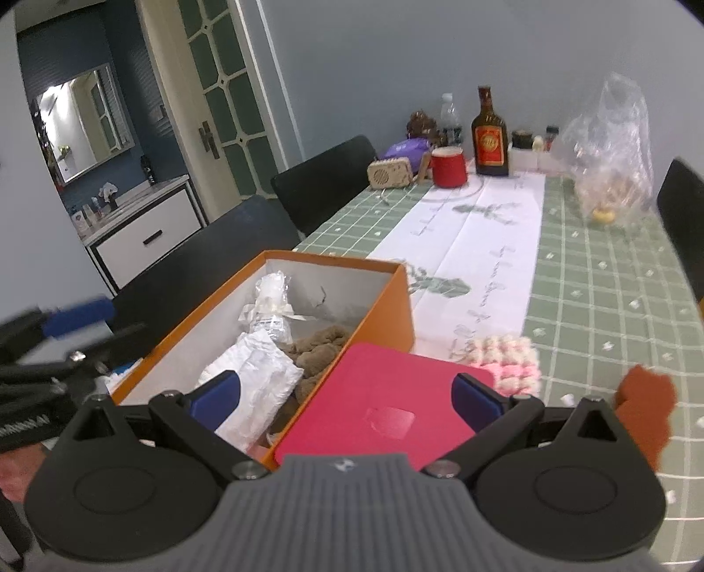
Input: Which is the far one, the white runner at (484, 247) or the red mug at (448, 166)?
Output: the red mug
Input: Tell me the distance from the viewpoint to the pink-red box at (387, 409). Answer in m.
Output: about 0.206 metres
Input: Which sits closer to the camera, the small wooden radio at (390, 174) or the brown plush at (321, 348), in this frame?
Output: the brown plush
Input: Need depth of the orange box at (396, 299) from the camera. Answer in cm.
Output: about 34.1 centimetres
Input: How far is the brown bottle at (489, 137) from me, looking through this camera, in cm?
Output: about 72.5 centimetres
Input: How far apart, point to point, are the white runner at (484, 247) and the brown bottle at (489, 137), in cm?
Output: about 39.7 centimetres
